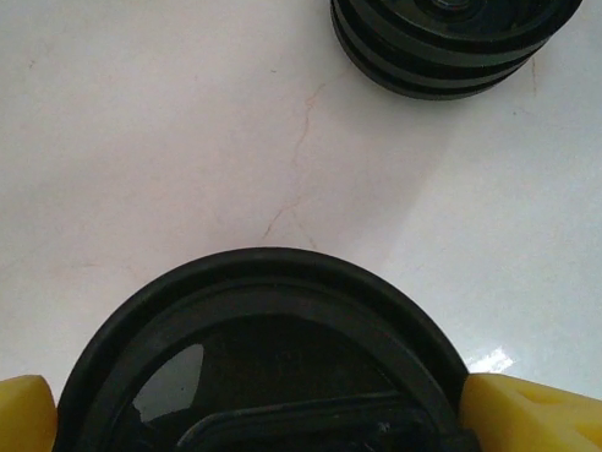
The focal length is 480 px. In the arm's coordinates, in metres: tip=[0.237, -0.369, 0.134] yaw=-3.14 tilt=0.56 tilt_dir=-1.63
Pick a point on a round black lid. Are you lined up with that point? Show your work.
Round black lid: at (272, 309)
Going straight down, the gripper lands at: (255, 400)
Gap right in the image ≈ 0.003 m
Gap up in the image ≈ 0.017 m
Image right, in the arm's axes = (cos(yaw), sin(yaw)) = (cos(-3.14), sin(-3.14)) = (-1.000, -0.002)
Image up, in the arm's axes = (-sin(yaw), cos(yaw)) = (0.002, -1.000)
Move = gap right × image right + gap up × image up = 0.003 × (-1.000, -0.002) + 0.017 × (0.002, -1.000) = (-0.003, -0.017) m
Goal = tip + move = (0.237, -0.369) + (-0.003, -0.017) = (0.234, -0.386) m
Length of the move = √((-0.003)² + (-0.017)²) = 0.017 m
Lined up (within 0.02 m)? 0.017 < 0.02, so yes
